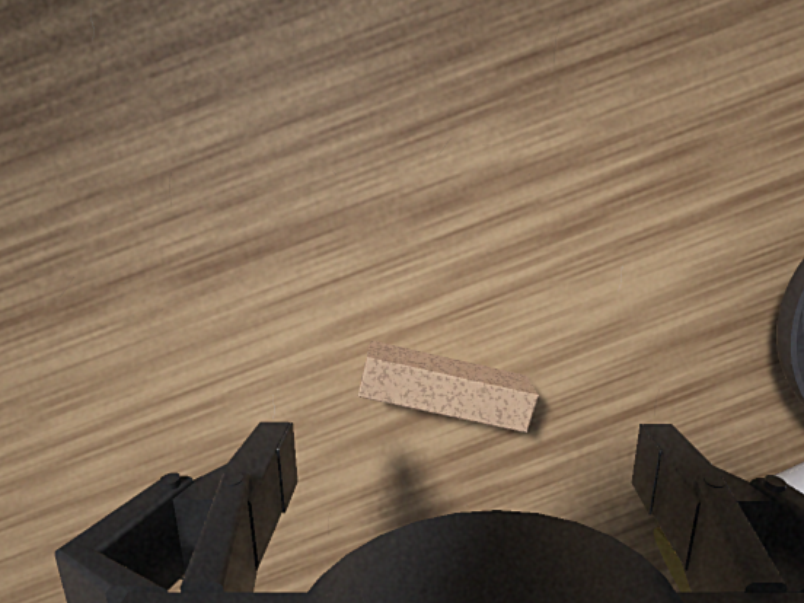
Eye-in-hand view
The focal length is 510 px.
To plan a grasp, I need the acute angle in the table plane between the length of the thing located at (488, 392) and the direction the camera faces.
about 75 deg

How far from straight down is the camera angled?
about 13 deg

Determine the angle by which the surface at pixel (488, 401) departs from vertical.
about 90 deg

